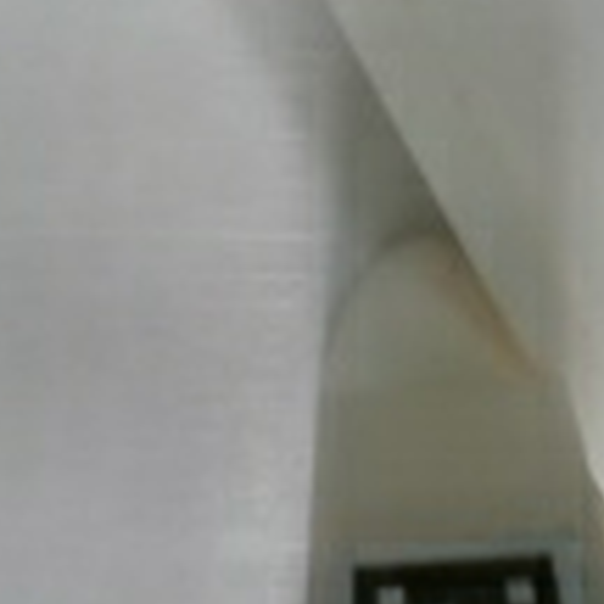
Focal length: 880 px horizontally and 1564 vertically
Q1. Which is closest to the camera between the spot at column 511, row 556 and the spot at column 215, row 422?
A1. the spot at column 511, row 556

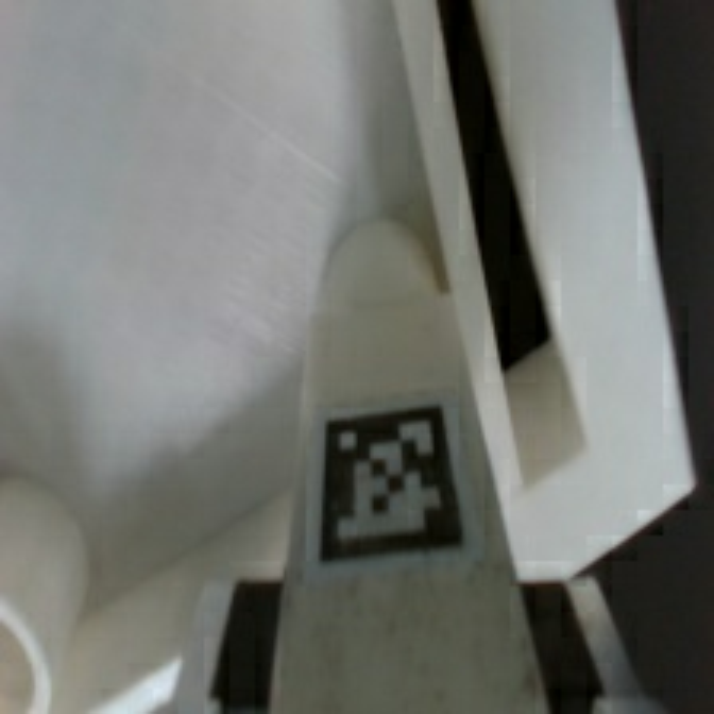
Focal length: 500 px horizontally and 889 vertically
Q2. Which is closest to the camera between the spot at column 196, row 431 and the spot at column 301, row 55?
A2. the spot at column 301, row 55

